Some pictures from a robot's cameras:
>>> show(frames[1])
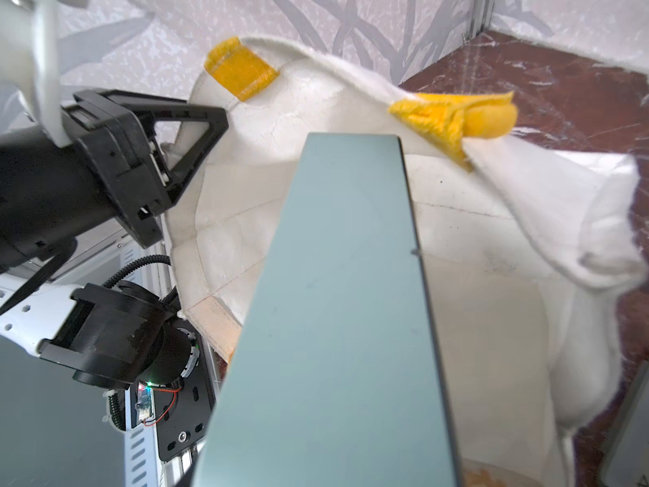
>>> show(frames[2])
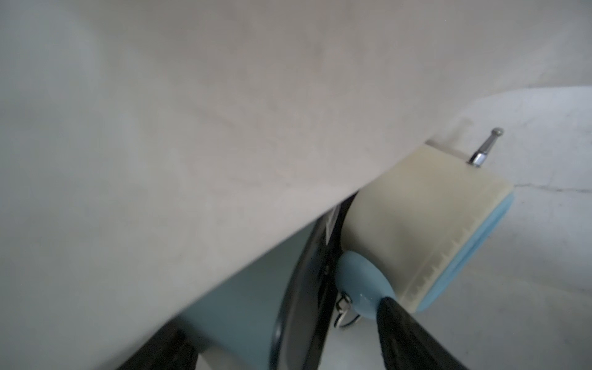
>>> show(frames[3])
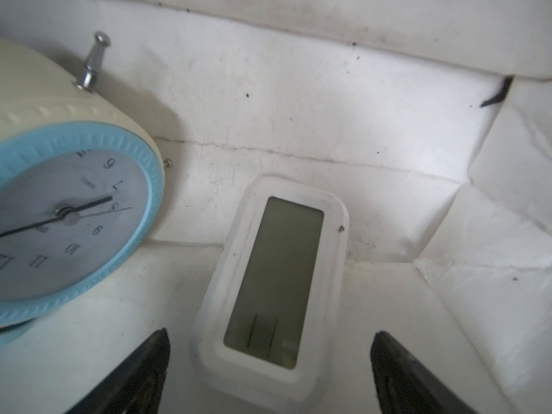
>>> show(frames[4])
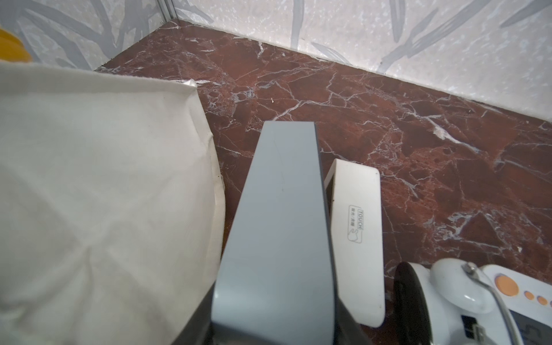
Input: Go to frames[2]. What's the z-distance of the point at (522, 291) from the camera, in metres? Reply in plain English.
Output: Looks like 0.125 m.
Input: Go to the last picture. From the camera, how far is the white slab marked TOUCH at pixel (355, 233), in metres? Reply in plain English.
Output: It's 0.170 m away.
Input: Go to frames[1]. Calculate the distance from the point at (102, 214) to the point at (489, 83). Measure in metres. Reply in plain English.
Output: Roughly 0.583 m in a straight line.
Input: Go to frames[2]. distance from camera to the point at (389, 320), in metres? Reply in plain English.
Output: 0.082 m.
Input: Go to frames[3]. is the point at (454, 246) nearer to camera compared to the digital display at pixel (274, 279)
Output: no
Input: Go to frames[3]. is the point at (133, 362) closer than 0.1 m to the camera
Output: yes
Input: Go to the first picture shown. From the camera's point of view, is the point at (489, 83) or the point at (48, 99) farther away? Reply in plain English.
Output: the point at (489, 83)
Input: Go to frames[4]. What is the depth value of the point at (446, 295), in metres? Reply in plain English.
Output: The depth is 0.130 m.
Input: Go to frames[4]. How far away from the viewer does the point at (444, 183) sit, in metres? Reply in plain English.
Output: About 0.267 m.
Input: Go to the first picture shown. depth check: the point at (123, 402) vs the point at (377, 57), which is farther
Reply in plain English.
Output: I'd go with the point at (377, 57).
